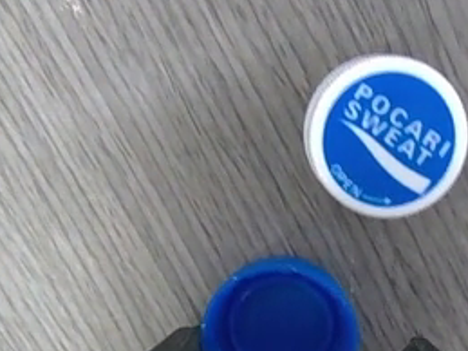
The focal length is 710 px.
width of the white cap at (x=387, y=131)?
3.0 cm
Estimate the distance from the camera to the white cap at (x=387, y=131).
12.8 cm
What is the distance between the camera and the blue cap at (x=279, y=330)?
14.3 cm
